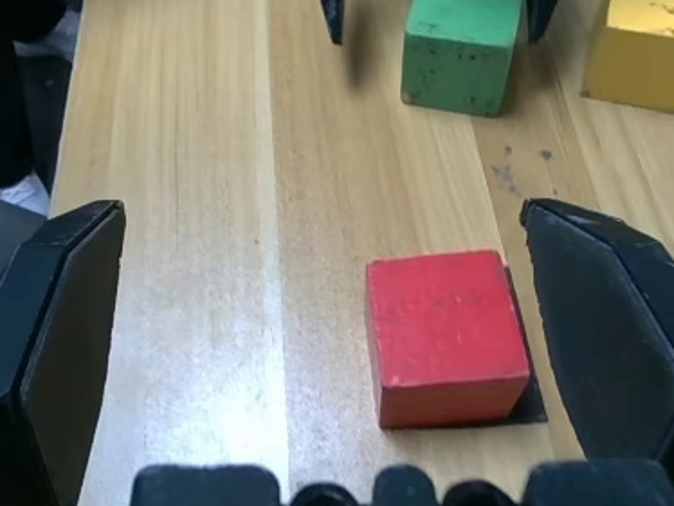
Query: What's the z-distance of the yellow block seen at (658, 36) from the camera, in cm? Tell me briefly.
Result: The camera sees the yellow block seen at (658, 36) at a depth of 24.9 centimeters.
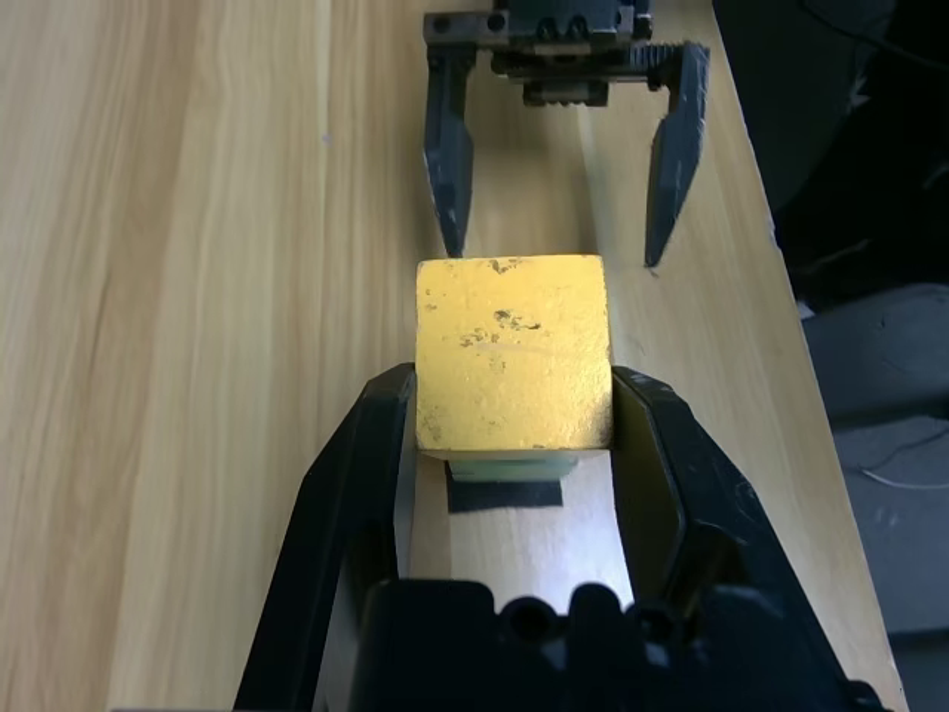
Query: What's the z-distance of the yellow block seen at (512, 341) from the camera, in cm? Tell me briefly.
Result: The camera sees the yellow block seen at (512, 341) at a depth of 11.2 centimeters.
